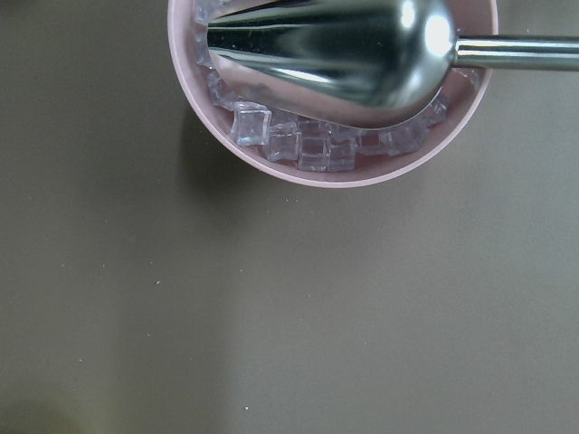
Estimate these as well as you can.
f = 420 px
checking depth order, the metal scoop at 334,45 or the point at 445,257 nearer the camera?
the metal scoop at 334,45

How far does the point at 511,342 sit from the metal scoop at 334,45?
284 millimeters

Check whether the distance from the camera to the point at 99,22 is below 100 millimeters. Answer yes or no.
no

